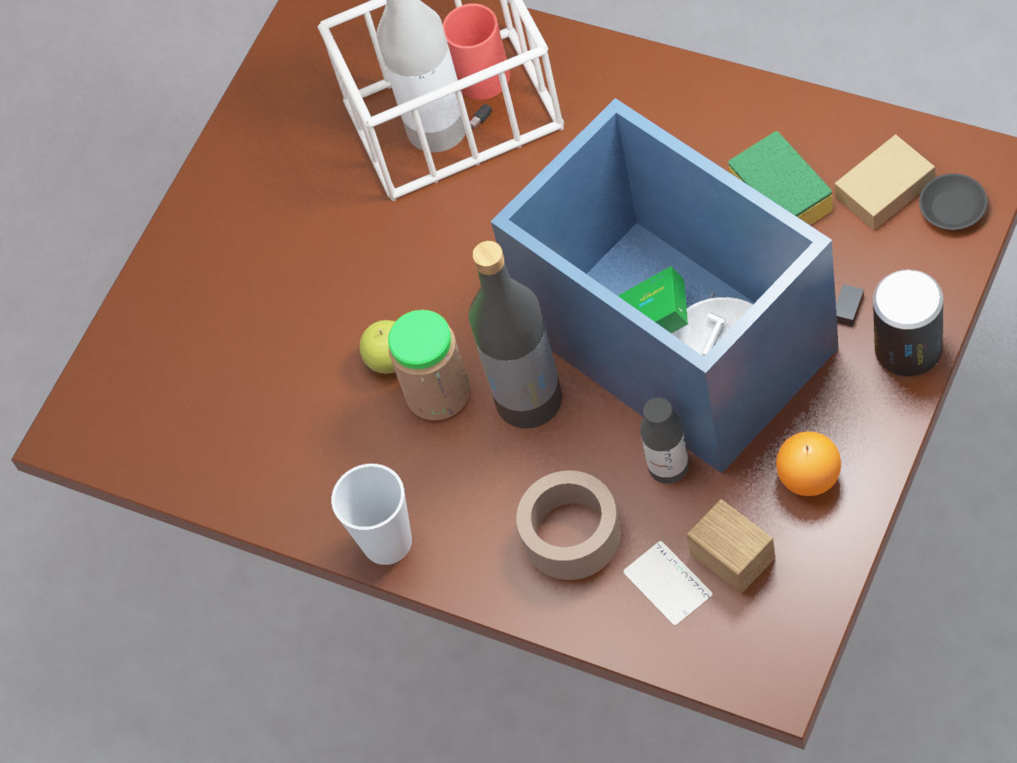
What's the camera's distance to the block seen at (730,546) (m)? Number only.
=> 2.59
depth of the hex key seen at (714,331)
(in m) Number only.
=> 2.76
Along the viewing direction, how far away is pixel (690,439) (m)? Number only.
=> 2.68
